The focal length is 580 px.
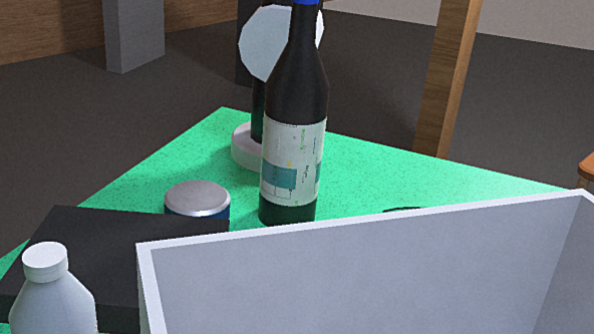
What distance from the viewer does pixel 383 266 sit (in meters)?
0.50

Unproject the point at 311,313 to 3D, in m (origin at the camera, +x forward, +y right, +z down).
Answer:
(0.497, 0.012, 0.124)

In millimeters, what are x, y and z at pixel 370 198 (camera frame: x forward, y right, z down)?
(833, 104, 44)

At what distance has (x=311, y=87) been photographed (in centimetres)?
65.4

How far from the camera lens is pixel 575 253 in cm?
55.2

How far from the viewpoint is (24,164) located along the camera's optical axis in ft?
7.62

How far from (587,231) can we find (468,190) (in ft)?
1.12

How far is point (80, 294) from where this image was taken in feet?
1.36

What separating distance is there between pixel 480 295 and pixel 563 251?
0.289 ft

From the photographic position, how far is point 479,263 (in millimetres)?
537

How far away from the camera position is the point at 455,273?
53.3 cm

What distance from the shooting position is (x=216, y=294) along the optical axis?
45.2 centimetres

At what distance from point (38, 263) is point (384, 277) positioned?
0.919ft

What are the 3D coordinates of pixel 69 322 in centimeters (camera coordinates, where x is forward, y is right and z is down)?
(40.3, -16.2, 11.1)

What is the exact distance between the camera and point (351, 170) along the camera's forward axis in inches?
35.53
